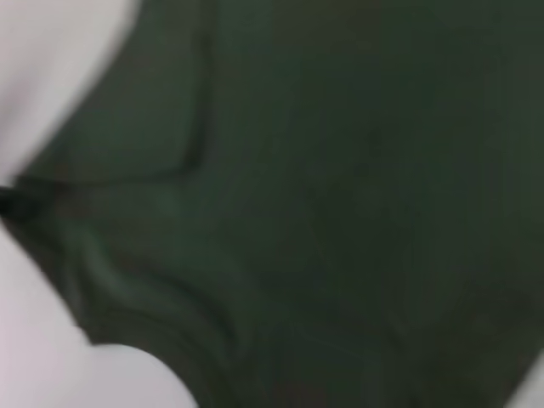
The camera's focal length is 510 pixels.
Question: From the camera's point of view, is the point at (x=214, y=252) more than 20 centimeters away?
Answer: yes

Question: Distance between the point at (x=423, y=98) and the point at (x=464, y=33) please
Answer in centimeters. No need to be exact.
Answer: 5

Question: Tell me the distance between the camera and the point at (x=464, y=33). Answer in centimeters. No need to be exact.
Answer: 36

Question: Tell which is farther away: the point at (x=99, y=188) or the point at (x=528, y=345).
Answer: point at (x=99, y=188)

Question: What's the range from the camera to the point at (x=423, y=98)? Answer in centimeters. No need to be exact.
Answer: 36

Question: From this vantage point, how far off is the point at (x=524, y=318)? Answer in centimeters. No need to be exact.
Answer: 29

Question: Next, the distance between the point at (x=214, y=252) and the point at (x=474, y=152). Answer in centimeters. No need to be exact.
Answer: 20

